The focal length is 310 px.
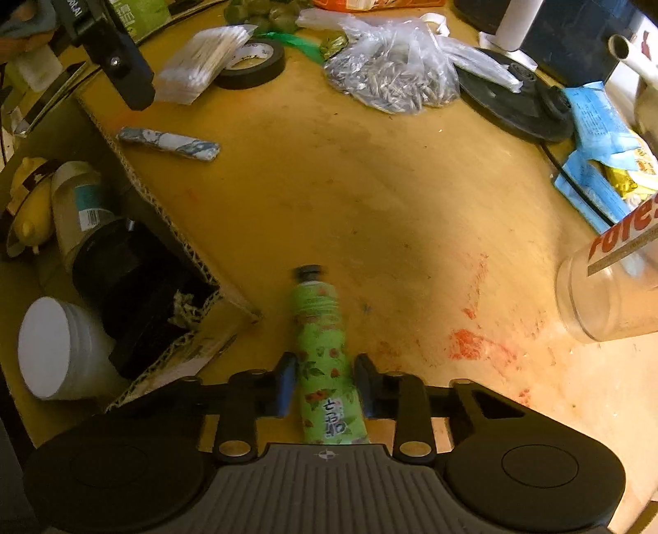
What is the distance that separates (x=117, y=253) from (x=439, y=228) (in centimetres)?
19.1

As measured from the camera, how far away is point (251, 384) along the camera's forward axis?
88 mm

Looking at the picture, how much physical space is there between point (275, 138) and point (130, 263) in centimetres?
14.9

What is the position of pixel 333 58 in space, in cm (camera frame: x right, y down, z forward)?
(0.6, -19.4, 20.8)

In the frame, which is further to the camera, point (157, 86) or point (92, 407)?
point (157, 86)

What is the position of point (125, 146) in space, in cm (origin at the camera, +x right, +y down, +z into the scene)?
(-18.6, -13.0, 21.9)

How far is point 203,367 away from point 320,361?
0.083m

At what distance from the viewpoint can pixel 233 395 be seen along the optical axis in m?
0.080

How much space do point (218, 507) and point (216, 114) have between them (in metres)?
0.275

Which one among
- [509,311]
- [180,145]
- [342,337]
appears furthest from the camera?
[180,145]

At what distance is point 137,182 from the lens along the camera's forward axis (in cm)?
11.8

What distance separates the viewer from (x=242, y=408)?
7.4 centimetres

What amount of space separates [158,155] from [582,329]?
358 mm

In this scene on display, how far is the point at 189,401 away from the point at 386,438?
0.395 feet

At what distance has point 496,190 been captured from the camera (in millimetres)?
204

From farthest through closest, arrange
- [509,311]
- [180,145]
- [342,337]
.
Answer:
[180,145]
[509,311]
[342,337]

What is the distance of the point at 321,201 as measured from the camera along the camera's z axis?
0.200 meters

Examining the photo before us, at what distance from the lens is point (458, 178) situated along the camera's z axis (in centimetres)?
20.6

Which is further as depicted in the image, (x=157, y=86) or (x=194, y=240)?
(x=157, y=86)

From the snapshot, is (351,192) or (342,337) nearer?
(342,337)

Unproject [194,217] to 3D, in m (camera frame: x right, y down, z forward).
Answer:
(-0.092, -0.049, 0.198)

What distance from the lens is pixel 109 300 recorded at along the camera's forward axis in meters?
0.120

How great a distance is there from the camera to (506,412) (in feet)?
0.223
